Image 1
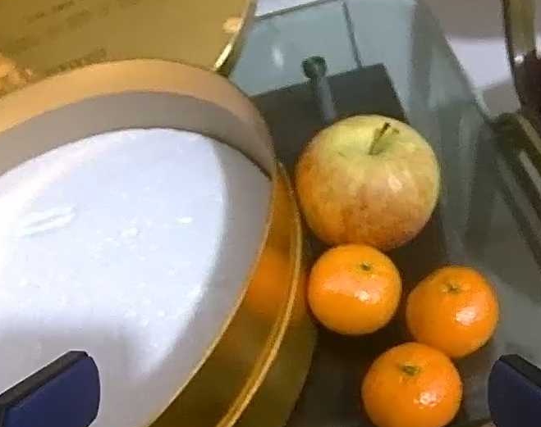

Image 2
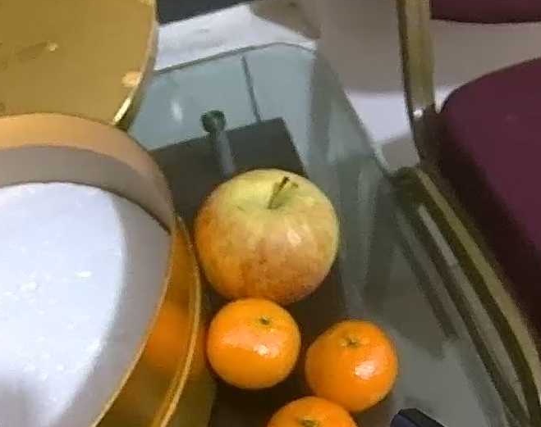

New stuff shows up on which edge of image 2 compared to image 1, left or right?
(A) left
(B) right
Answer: B
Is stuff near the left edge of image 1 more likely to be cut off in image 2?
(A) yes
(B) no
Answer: A
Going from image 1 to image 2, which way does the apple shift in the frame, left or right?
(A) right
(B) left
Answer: B
